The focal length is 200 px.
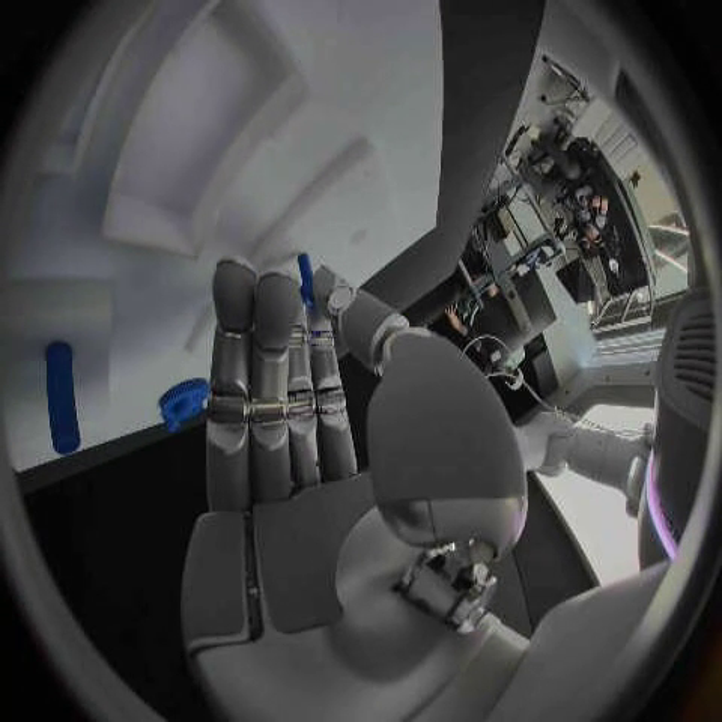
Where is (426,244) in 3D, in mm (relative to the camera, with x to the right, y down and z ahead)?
(106, -137, 271)

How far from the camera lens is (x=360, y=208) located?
0.130 metres

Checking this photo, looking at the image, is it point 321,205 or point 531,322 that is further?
point 531,322

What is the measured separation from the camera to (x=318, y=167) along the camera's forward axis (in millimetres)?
85

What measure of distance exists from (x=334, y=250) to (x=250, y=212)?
0.083 meters

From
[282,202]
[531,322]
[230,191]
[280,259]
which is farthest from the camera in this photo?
[531,322]

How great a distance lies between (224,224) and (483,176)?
10.21 inches

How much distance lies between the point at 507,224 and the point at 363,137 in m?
1.425

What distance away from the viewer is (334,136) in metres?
0.074

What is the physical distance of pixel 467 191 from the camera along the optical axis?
0.187 meters

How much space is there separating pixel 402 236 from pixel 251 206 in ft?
0.553

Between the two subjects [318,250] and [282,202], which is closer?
[282,202]

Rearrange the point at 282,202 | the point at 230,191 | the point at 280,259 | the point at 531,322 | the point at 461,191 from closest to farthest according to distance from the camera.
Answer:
the point at 230,191 → the point at 282,202 → the point at 280,259 → the point at 461,191 → the point at 531,322

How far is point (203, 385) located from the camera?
0.189m

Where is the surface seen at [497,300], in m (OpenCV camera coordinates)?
(0.869, -0.292, 1.037)

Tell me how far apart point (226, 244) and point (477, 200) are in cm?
30.2

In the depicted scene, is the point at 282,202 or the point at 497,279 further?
the point at 497,279

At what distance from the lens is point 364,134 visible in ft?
0.263

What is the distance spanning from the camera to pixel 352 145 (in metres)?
0.083

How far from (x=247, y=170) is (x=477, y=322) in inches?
53.11

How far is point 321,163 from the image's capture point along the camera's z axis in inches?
3.30

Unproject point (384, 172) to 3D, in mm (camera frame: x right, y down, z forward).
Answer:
(19, -99, 111)

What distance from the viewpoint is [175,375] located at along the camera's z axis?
149 millimetres
